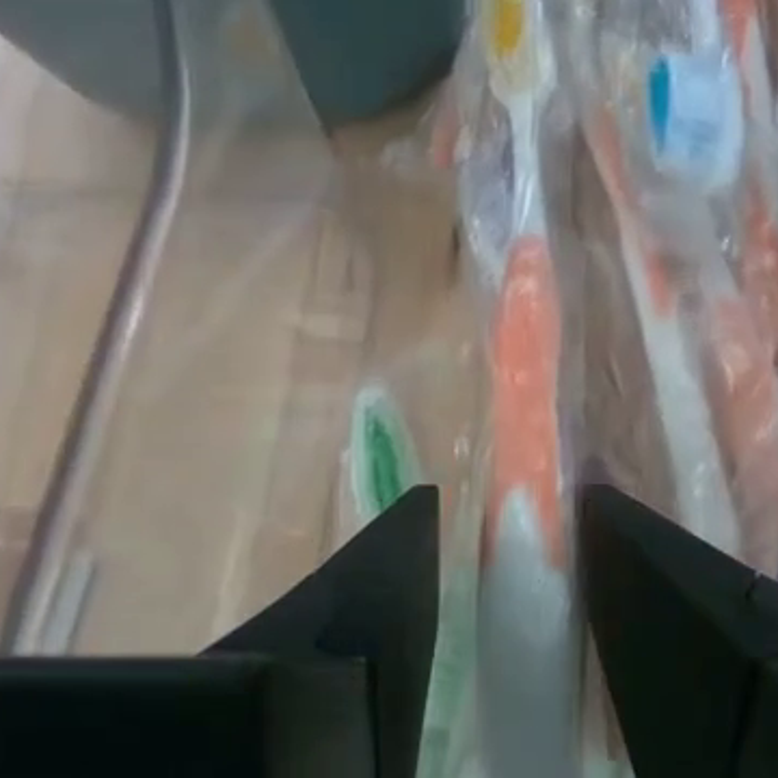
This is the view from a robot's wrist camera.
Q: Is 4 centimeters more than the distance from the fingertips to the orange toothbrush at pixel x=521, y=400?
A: Yep.
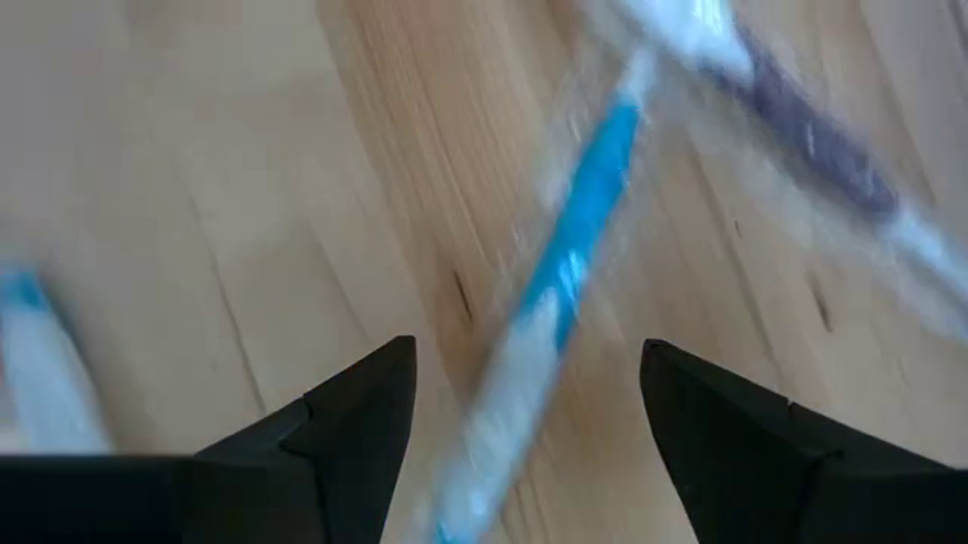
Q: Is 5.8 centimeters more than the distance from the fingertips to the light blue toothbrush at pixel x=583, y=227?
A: Yep.
